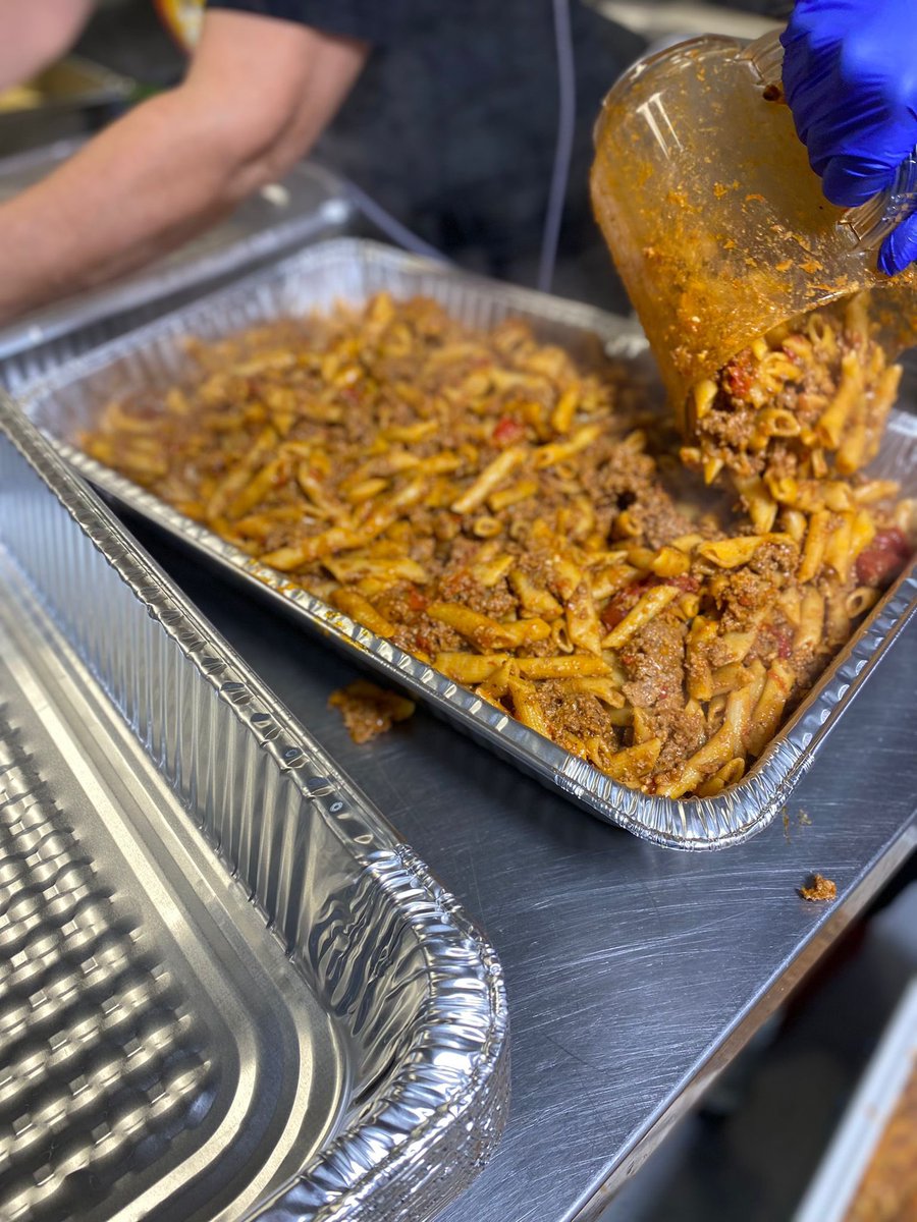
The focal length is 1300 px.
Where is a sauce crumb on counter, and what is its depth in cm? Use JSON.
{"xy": [369, 709], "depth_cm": 70.7}
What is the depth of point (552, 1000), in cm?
59.6
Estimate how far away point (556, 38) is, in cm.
97.8
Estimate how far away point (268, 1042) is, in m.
0.586
